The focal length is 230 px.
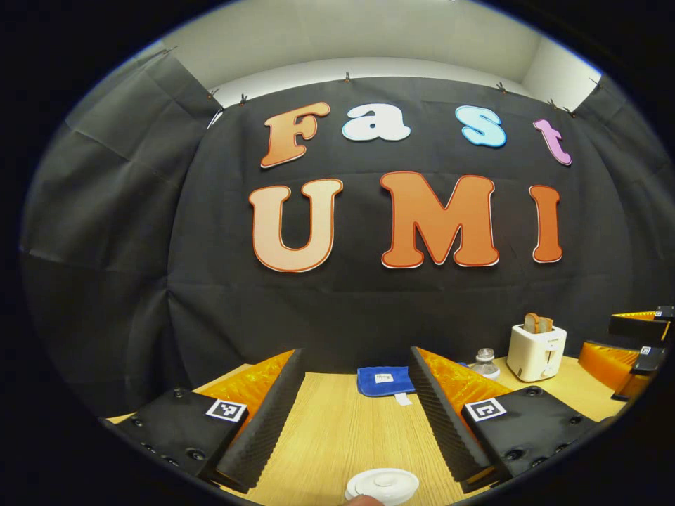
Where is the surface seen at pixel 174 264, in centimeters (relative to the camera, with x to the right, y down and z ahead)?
(-57.6, 4.1, 64.2)

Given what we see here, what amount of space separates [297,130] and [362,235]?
0.51 meters

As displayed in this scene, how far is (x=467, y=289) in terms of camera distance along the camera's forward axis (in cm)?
56.4

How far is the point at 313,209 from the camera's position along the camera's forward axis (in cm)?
66.9

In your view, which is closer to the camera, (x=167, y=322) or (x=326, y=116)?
(x=167, y=322)

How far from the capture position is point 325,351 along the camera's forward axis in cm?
63.5

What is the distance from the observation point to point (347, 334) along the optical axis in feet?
2.06

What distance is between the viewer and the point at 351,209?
25.66 inches

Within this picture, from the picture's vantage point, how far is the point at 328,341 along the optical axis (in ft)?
2.08

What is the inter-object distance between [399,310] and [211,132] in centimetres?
107.1

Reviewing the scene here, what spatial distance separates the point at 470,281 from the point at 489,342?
23.8cm

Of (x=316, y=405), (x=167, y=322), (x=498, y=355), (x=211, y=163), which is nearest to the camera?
(x=316, y=405)

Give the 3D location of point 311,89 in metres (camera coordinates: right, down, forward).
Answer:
(-0.130, -0.808, 0.729)

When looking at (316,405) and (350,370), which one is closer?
(316,405)

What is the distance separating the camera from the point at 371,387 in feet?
1.65

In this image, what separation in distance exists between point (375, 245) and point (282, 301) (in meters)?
0.34

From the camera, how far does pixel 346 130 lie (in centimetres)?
67.8

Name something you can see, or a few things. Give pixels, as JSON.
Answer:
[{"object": "white teacup lid", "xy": [384, 485]}]
